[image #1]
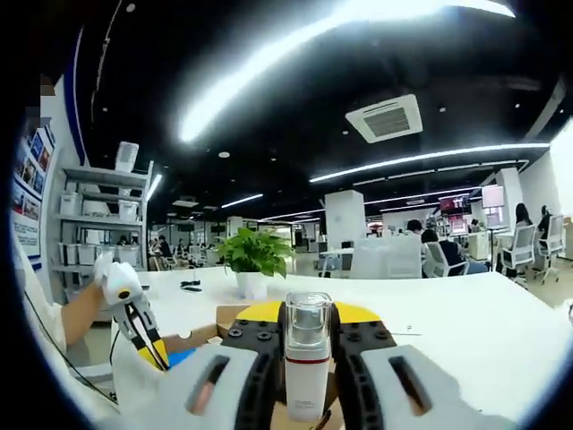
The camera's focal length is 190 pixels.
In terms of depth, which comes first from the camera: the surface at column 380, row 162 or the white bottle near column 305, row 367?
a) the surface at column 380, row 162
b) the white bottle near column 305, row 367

b)

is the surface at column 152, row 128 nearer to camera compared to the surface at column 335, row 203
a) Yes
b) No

a)

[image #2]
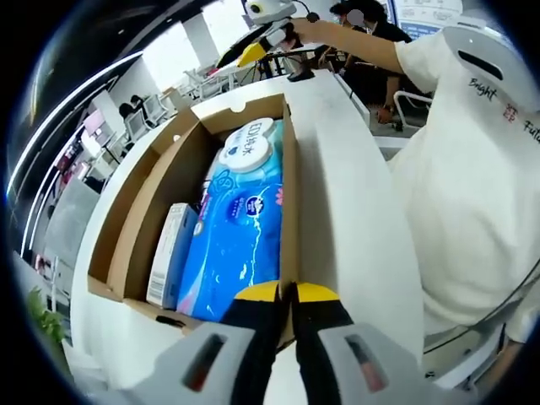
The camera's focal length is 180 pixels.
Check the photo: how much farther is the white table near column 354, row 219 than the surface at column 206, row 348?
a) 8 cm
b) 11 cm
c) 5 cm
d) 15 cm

d)

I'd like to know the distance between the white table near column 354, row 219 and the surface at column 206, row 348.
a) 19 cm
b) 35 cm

a)

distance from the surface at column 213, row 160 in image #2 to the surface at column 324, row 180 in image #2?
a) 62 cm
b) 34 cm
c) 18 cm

c)

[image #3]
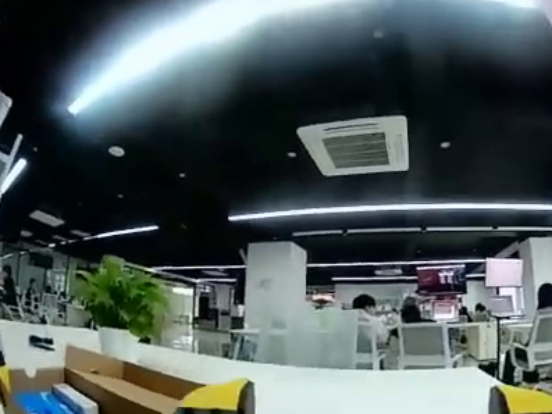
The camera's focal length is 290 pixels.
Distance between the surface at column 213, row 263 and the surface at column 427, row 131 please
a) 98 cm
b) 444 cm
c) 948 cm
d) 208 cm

b)

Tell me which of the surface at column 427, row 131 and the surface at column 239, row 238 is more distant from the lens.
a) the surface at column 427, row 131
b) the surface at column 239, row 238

b)

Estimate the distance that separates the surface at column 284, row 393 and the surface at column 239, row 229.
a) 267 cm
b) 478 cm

b)

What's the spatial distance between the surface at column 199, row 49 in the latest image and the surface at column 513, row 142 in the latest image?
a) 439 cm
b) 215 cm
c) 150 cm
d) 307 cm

d)

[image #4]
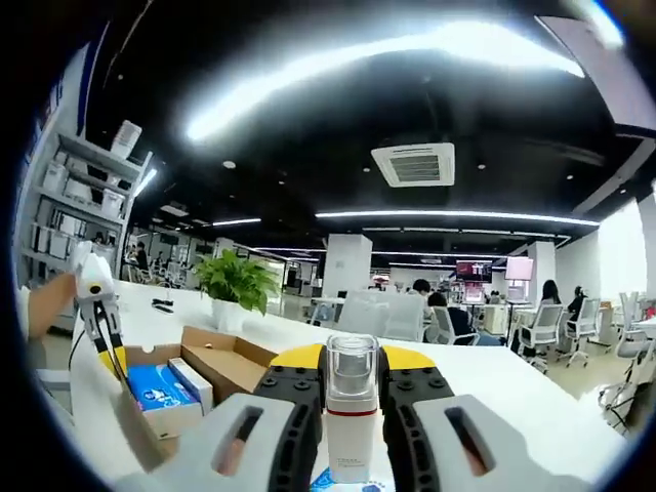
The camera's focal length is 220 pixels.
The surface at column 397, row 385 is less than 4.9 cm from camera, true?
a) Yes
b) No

b)

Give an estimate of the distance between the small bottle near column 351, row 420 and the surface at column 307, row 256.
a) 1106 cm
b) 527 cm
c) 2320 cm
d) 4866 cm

b)

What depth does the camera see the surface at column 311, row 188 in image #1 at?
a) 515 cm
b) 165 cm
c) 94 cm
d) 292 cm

a)

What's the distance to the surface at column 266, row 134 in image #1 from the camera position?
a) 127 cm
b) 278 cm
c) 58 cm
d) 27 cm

b)

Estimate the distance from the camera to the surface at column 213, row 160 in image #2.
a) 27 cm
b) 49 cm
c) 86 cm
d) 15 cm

a)

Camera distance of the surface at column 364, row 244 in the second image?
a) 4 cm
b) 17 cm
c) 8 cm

b)

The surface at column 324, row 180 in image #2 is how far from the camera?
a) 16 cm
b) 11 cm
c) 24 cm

c)

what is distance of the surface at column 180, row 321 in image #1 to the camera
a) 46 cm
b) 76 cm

a)

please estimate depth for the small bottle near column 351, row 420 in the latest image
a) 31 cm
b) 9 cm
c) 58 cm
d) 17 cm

b)

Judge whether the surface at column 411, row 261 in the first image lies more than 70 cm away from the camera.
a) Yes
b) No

a)

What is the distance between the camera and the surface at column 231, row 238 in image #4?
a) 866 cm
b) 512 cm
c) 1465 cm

b)

